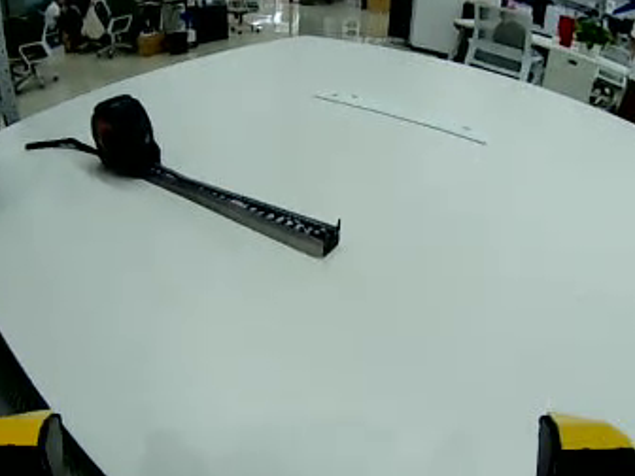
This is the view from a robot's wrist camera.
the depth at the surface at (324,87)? 74.7 cm
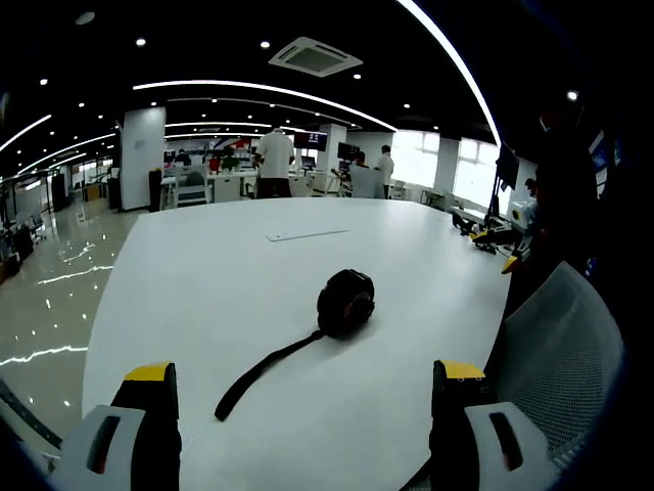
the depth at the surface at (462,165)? 442.5 cm
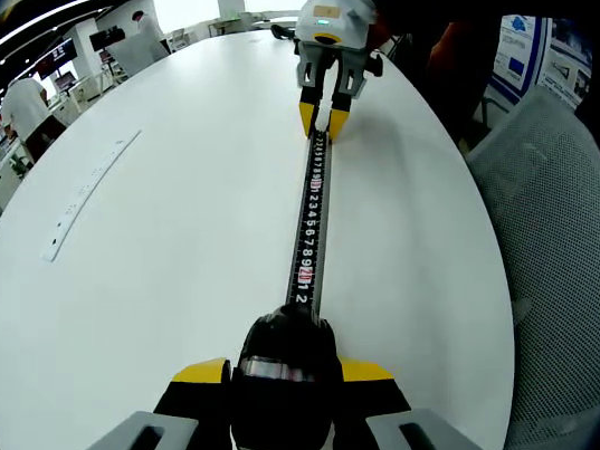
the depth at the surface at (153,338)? 15.9 cm
